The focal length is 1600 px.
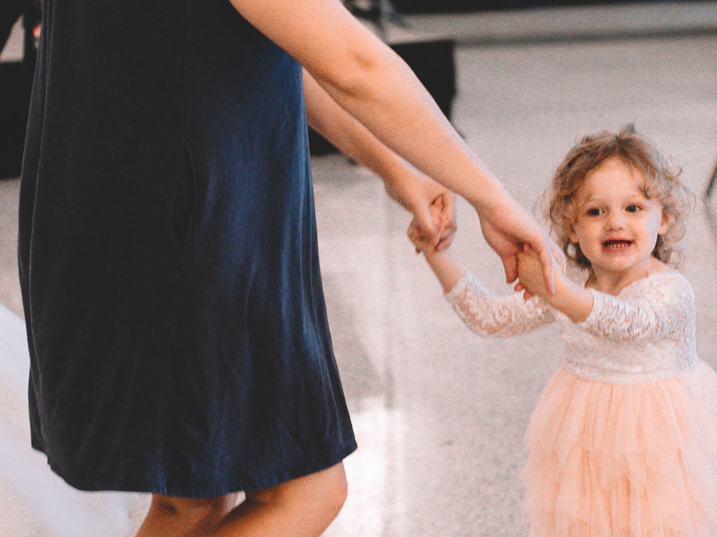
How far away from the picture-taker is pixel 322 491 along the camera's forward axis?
6.03ft

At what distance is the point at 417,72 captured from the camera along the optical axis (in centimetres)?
738

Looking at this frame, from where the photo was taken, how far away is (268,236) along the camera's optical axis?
5.65ft

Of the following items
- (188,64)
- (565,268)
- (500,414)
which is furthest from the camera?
(500,414)

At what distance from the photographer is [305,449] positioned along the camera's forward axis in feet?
5.84

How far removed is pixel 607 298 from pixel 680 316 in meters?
0.15

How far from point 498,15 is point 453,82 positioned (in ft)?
16.2

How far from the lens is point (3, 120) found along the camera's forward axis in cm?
635

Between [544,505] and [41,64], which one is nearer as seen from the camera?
[41,64]

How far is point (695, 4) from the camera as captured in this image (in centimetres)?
1239

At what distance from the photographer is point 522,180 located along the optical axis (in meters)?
6.04

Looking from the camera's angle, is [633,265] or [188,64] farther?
[633,265]

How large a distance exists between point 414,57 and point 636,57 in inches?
118

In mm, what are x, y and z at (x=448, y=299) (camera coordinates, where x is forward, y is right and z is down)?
(1960, 110, 38)

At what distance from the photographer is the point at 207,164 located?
1.65 metres

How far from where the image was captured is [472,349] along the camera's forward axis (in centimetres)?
413

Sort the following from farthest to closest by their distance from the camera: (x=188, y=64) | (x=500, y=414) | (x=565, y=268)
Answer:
(x=500, y=414)
(x=565, y=268)
(x=188, y=64)

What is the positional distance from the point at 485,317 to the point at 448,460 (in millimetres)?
1347

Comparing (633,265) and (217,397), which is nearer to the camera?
(217,397)

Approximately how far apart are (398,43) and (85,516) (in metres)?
4.82

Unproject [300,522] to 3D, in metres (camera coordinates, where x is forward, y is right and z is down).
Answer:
(1.82, -0.07, 0.29)

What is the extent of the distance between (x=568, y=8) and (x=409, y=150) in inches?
439

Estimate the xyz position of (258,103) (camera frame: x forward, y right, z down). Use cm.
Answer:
(169, -11, -17)
